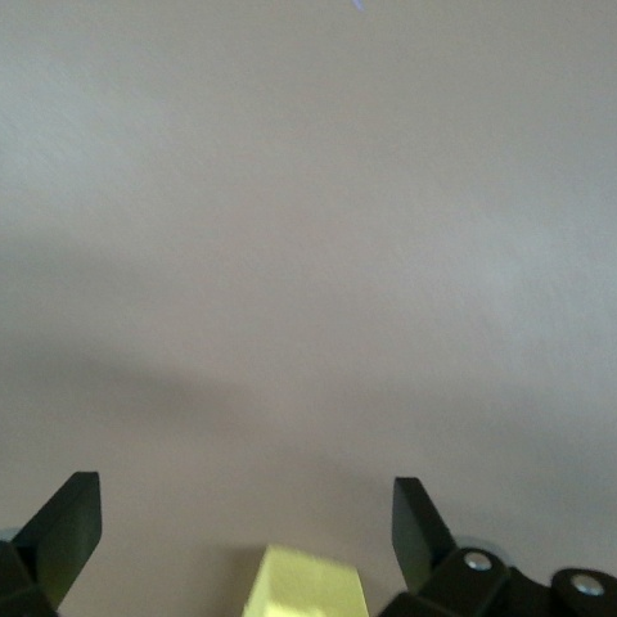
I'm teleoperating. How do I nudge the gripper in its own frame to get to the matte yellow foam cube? Approximately 2.2 cm to the right, 10.4 cm down and 11.3 cm forward.
